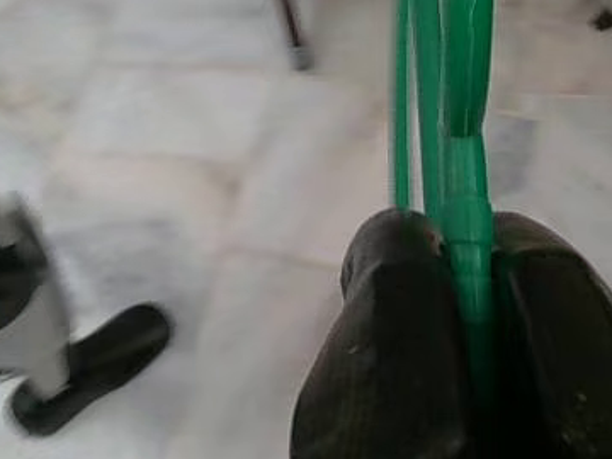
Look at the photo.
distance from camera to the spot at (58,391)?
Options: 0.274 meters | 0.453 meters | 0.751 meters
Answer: 0.751 meters
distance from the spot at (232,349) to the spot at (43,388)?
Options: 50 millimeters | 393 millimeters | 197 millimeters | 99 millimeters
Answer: 197 millimeters
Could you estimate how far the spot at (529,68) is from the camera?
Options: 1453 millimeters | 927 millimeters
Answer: 927 millimeters
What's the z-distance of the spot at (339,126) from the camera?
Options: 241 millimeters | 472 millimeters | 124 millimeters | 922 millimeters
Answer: 922 millimeters
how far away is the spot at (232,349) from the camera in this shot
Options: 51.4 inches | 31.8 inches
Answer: 31.8 inches
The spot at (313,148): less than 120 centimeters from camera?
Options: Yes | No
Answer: Yes
